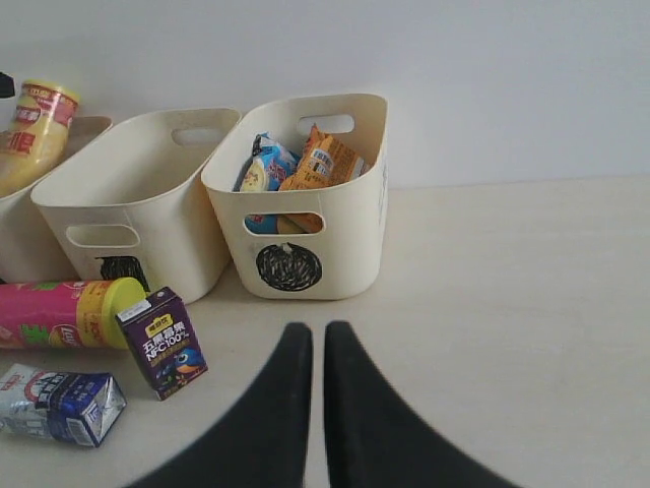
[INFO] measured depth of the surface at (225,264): 60 centimetres
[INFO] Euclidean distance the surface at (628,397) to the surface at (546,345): 7 centimetres
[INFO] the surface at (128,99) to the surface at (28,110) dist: 12 centimetres
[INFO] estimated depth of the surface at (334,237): 47 centimetres
